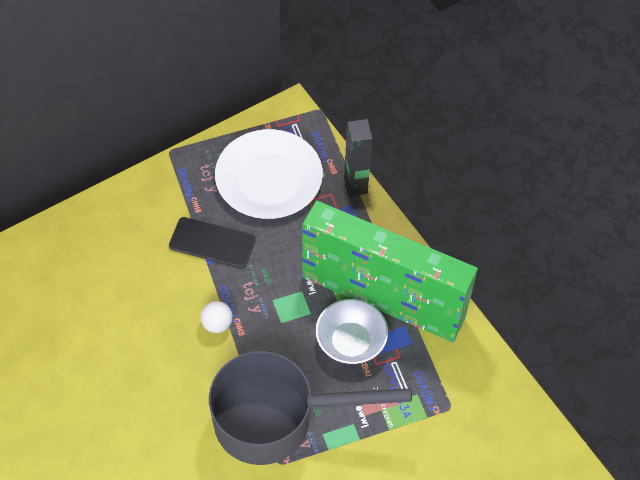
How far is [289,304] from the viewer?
7.371 ft

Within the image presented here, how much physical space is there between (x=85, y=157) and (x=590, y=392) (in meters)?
1.292

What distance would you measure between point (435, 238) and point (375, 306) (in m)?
0.891

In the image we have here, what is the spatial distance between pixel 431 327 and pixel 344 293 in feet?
0.564

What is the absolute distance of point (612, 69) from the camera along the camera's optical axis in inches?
133.23

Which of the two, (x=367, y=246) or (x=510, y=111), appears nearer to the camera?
(x=367, y=246)

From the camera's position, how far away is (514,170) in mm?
3207

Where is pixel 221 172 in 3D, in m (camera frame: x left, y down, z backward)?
(0.189, -0.130, -2.369)

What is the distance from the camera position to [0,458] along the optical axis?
208.9 cm

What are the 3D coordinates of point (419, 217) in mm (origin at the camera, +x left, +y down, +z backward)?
(-252, -57, -3129)

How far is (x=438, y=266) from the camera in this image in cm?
207.4

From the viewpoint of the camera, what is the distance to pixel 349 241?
209.7cm

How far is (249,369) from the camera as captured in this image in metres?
2.138

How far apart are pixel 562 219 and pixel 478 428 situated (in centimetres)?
112.4

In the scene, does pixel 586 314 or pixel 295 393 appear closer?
pixel 295 393

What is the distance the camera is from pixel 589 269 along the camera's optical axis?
10.035 feet

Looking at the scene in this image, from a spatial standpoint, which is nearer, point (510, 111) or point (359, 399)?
point (359, 399)
